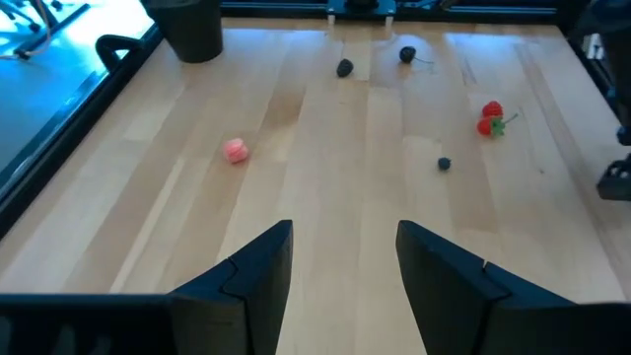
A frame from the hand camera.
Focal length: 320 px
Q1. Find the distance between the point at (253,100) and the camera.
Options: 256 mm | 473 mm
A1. 473 mm

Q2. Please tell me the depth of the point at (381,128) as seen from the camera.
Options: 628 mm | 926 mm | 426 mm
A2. 426 mm

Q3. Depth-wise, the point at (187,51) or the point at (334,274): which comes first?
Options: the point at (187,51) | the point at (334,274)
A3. the point at (334,274)

